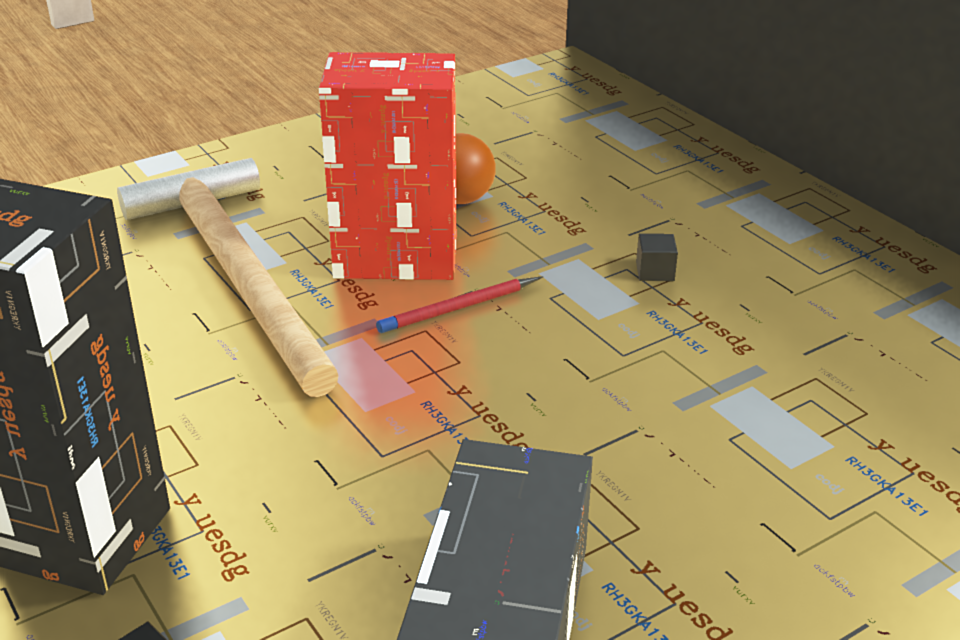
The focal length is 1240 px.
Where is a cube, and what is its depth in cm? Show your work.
Position in the image: (656, 257)
Opposite edges: (657, 234), (657, 280)
Span in the image = 280 - 234 = 46 px
Real span ≈ 3.4 cm
Distance = focal length * real span / span in the image = 1240 * 3.4 / 46 = 91.7 cm
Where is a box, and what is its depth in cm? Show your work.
Position in the image: (390, 164)
Opposite edges: (387, 53), (387, 278)
Span in the image = 278 - 53 = 225 px
Real span ≈ 16.3 cm
Distance = focal length * real span / span in the image = 1240 * 16.3 / 225 = 89.8 cm
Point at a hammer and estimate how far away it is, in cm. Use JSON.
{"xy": [237, 259], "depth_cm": 89.0}
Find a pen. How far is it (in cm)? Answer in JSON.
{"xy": [453, 304], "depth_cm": 87.5}
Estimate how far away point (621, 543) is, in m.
0.693
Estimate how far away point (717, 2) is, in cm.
108.1
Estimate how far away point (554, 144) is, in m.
1.096
